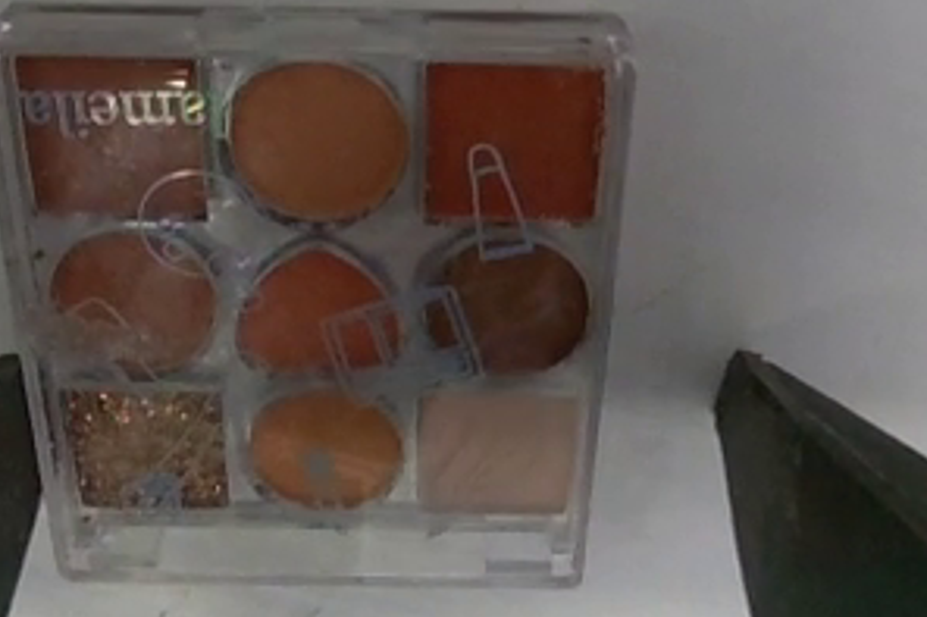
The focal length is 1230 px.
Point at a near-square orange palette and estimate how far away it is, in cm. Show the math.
Pixel: (305, 292)
Edges: (14, 291), (609, 298)
Size in pixels = √((609 - 14)² + (298 - 291)²) = 595 px
True size ≈ 6.6 cm
Depth = focal length × true size / size in pixels = 1230 × 6.6 / 595 = 13.6 cm
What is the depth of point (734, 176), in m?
0.14
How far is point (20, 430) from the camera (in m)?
0.14
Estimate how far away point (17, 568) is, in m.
0.14
